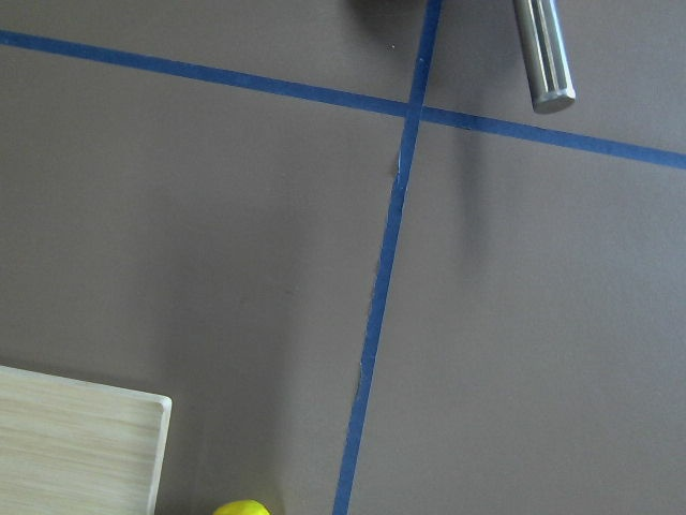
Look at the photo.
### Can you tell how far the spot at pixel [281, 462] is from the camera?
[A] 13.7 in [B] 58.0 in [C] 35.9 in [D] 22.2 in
A

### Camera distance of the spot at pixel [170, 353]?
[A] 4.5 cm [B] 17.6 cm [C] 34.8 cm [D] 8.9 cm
C

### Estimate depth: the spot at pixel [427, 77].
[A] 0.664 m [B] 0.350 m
B

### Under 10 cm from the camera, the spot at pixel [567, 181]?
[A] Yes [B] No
B

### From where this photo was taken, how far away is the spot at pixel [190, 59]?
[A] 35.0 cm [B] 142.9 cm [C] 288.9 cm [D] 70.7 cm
A

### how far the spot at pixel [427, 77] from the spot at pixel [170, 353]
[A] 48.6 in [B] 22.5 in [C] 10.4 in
C

